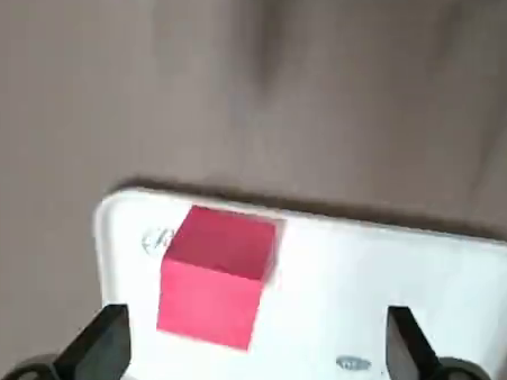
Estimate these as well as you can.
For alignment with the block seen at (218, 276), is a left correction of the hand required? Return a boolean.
True
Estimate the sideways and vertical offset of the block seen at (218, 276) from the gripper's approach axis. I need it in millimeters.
Shift 33 mm to the left and 27 mm down.
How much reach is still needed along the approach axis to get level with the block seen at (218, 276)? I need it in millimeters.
Estimated 107 mm.
